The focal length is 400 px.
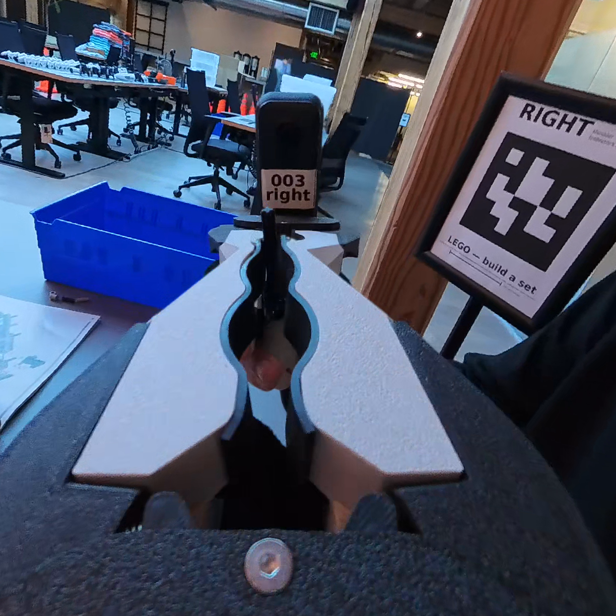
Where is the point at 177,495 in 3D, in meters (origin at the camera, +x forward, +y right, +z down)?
(0.062, -0.021, 0.028)

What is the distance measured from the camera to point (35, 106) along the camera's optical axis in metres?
2.928

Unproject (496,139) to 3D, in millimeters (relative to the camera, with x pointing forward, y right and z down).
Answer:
(612, 276, -256)

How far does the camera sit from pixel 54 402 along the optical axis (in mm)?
73

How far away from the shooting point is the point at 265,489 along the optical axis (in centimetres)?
31.3

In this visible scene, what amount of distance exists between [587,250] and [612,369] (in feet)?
0.737

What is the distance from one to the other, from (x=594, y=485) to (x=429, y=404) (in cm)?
37.6

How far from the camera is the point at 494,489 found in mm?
67

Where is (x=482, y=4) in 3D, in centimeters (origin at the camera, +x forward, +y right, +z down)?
(68.3, 29.1, -52.3)

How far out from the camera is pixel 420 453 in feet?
0.232

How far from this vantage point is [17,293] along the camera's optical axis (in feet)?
1.628

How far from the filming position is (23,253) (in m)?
0.579

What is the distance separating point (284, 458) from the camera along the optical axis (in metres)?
0.325

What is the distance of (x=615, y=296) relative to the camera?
42.3 cm
